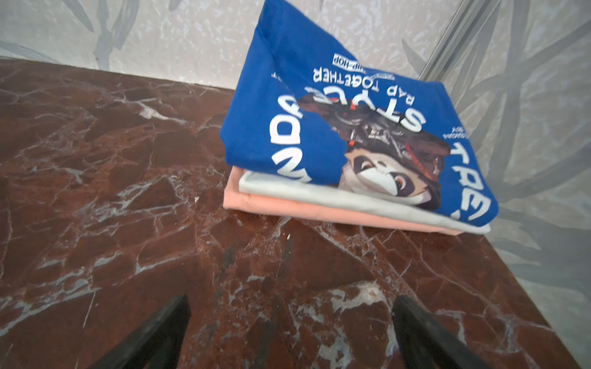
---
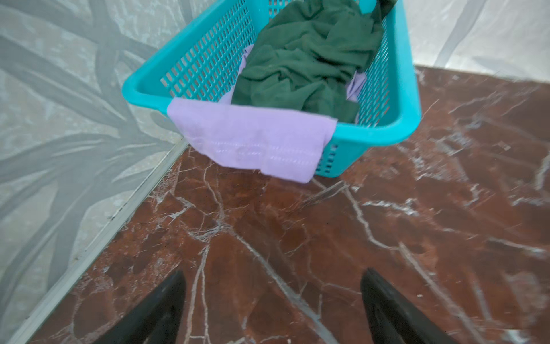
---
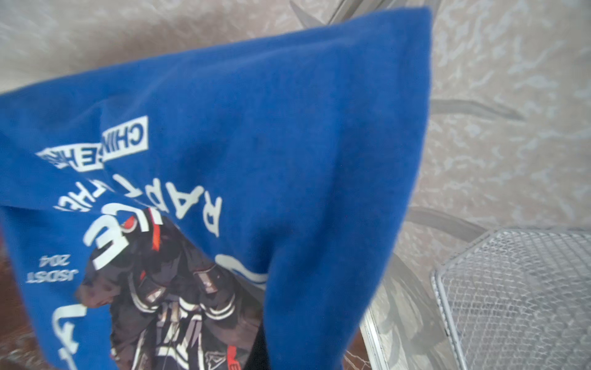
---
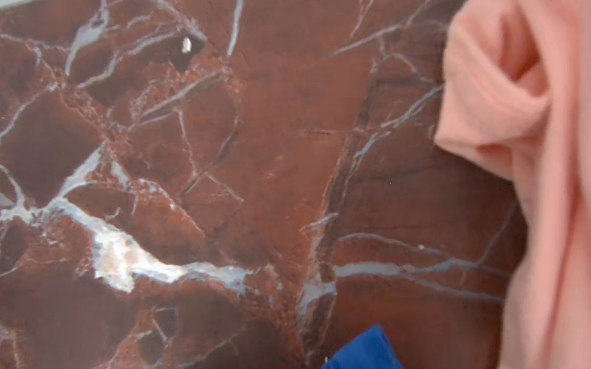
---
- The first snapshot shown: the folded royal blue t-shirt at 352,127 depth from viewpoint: 22.2 centimetres
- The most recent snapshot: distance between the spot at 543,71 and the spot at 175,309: 13.2 centimetres
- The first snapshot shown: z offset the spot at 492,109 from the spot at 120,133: 6.2 centimetres
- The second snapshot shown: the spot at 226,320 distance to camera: 16.9 centimetres
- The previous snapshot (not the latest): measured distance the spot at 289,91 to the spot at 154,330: 18.0 centimetres
